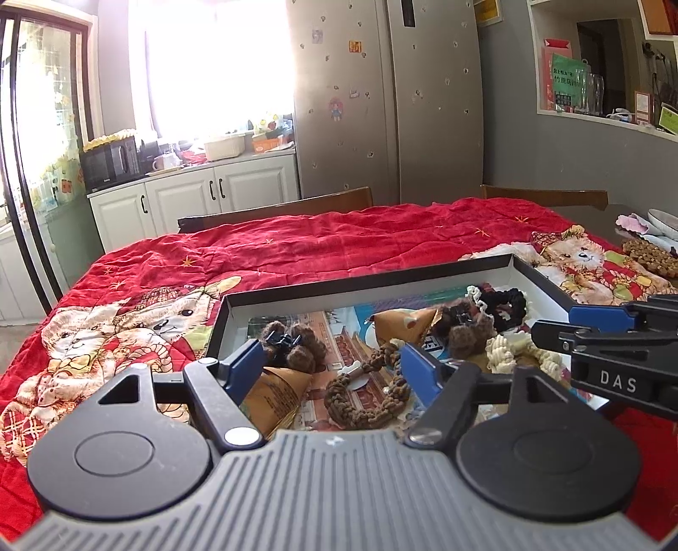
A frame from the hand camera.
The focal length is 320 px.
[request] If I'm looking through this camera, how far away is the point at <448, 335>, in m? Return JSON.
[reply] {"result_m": 0.237}
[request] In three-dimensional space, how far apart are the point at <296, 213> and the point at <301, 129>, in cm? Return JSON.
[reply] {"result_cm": 70.2}
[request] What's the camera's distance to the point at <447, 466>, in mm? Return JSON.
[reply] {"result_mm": 49}
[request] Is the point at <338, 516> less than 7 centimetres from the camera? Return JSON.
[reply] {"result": true}
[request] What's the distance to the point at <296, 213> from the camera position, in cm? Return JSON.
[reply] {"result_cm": 73.5}
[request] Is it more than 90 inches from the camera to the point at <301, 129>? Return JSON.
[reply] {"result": false}
